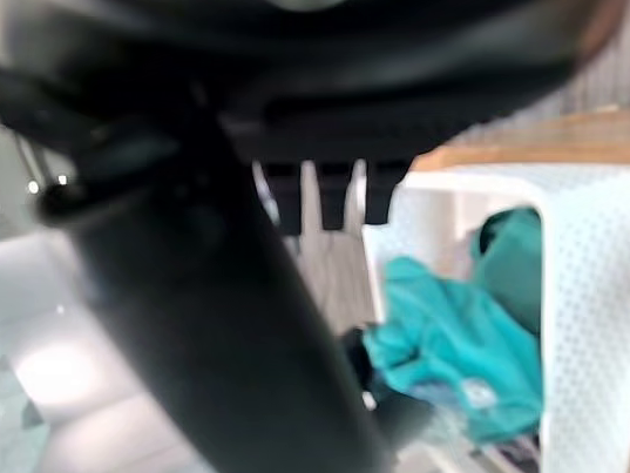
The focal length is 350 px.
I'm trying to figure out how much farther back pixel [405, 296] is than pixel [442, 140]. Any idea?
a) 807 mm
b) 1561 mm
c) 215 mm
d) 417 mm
c)
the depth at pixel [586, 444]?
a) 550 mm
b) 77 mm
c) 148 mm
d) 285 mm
d)
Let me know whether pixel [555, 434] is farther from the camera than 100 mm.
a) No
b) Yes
b)
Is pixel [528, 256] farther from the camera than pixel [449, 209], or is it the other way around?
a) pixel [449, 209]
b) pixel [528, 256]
a)
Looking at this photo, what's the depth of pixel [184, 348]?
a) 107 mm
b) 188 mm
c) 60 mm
c)
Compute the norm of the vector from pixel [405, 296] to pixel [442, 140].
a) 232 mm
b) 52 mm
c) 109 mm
a)
